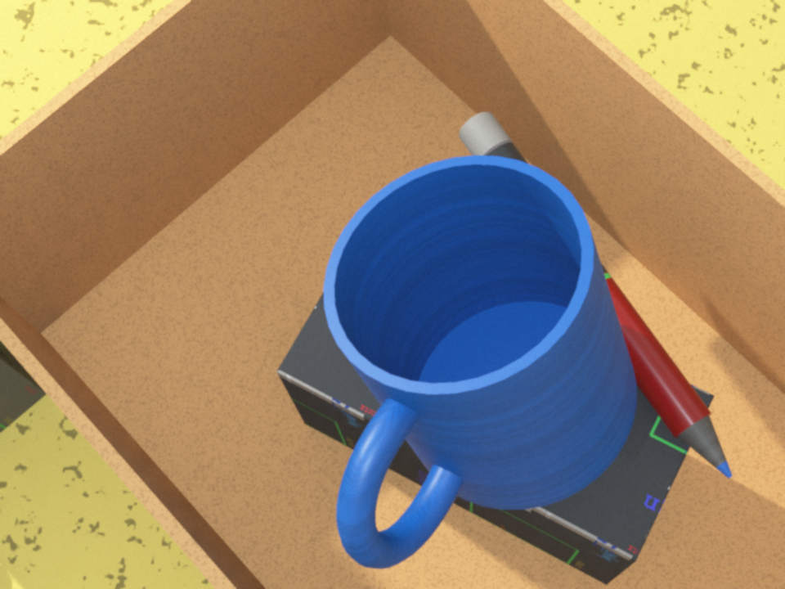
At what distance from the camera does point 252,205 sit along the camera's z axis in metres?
0.50

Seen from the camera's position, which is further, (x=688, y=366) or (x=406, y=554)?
(x=688, y=366)

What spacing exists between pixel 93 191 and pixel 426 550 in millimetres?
179

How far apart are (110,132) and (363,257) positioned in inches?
5.06

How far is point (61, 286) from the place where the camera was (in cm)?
46.9

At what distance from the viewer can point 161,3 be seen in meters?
0.53

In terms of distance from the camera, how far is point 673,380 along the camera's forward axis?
370 mm

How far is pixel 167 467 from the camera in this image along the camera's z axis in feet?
1.52

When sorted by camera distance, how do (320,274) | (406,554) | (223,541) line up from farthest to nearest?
(320,274) > (223,541) > (406,554)

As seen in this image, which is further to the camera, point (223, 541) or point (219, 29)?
point (223, 541)

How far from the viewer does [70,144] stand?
0.40m

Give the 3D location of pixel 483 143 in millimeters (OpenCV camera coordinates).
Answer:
(30, -50, 399)

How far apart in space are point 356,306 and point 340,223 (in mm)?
162

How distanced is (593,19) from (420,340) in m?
0.21

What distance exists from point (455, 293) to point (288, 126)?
163 mm

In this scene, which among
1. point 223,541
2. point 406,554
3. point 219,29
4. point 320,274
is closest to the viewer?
point 406,554

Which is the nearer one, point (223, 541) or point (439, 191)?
point (439, 191)

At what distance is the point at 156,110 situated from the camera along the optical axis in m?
0.43

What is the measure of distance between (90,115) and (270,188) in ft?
0.37

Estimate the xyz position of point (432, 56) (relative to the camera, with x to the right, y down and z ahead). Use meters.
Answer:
(0.017, -0.098, 0.498)

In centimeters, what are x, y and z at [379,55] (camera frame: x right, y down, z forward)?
(-0.6, -10.2, 51.6)

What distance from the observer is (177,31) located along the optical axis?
400 millimetres

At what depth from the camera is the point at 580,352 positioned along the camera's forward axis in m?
0.30
